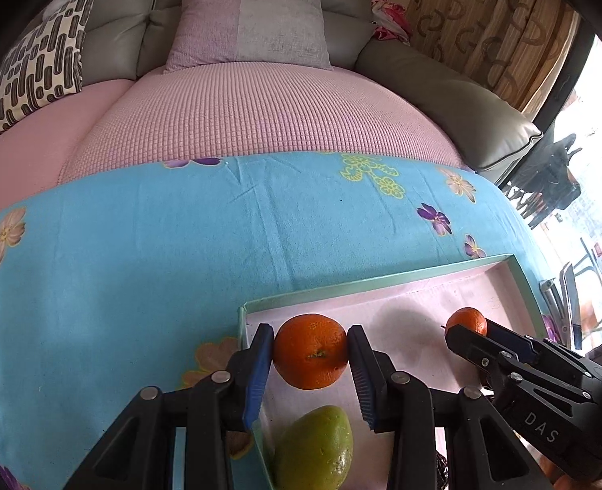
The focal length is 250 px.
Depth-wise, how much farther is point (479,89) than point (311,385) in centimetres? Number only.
30.4

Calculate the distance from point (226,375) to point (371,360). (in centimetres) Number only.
5.3

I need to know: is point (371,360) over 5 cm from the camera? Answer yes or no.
yes

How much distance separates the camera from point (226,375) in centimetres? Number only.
7.3

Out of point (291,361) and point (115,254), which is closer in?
point (291,361)

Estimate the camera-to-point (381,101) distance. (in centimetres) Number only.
42.2

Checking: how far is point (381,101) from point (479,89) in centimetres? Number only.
30.1

